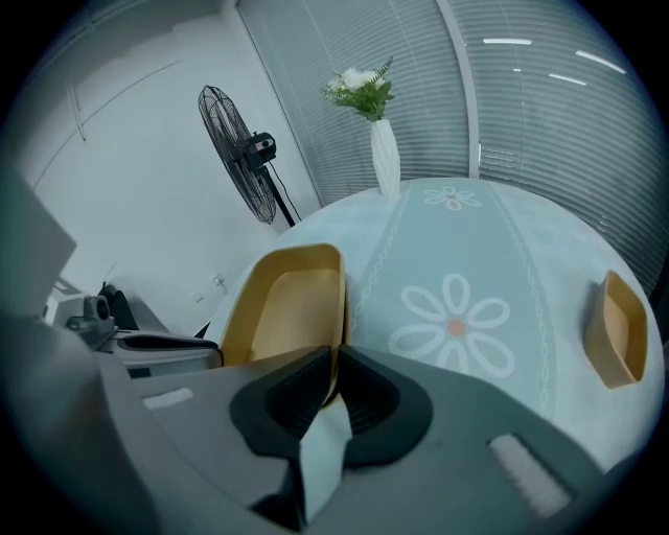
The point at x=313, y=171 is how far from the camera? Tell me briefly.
About 111.9 centimetres.
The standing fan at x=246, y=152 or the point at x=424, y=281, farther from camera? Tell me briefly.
The standing fan at x=246, y=152 is deeper.
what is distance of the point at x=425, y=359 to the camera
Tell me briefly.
The camera is 13.9 centimetres from the point at x=425, y=359.
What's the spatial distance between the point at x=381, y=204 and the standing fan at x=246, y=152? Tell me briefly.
The distance is about 71.4 centimetres.
